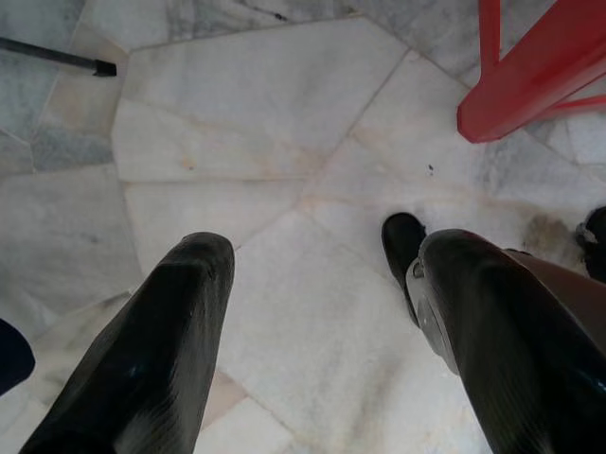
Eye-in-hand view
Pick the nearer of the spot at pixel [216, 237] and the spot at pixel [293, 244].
spot at pixel [216, 237]
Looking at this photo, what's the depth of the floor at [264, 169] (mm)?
654
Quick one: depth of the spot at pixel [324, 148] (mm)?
639
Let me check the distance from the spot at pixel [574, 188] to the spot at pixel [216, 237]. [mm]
670
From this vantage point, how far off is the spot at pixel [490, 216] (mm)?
614
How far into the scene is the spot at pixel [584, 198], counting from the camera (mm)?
596
